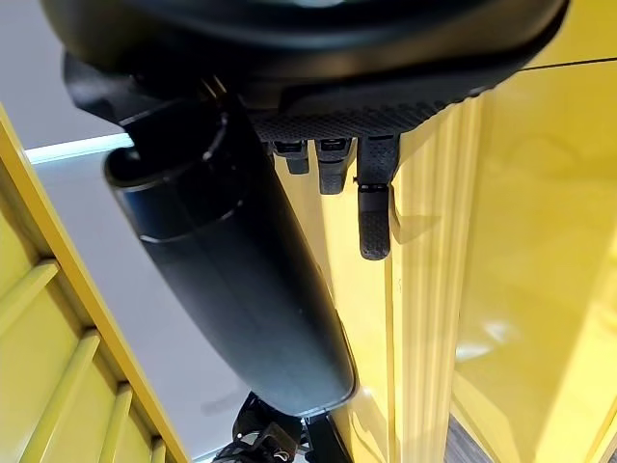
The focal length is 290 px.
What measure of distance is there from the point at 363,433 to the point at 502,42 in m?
0.340

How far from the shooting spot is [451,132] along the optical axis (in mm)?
134

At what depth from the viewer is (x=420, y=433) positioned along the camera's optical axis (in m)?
0.234

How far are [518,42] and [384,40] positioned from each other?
0.024m

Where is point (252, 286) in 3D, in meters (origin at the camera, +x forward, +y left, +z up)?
(0.063, 0.012, -0.010)

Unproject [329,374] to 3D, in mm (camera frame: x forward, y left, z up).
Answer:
(89, -7, -41)

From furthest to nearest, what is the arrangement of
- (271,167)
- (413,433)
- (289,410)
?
(413,433) → (289,410) → (271,167)

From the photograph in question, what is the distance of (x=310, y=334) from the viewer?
76mm

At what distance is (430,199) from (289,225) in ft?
0.338

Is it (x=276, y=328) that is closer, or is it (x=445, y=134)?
(x=276, y=328)

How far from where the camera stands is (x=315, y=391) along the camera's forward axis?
9.1cm

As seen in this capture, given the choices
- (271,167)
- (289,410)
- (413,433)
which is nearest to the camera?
(271,167)

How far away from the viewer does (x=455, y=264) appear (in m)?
0.164

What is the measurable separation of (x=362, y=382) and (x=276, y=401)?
0.179 m

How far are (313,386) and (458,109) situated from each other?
128mm

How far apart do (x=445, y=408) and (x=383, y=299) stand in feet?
0.419

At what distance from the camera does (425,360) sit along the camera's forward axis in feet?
0.634

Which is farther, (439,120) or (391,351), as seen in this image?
(391,351)

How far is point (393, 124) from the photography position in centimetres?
6.8

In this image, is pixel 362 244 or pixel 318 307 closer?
pixel 318 307

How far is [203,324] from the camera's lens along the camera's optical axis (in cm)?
6.9

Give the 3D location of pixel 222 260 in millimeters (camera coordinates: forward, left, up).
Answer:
(58, 17, -4)

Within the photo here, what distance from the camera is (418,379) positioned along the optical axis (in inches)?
7.88
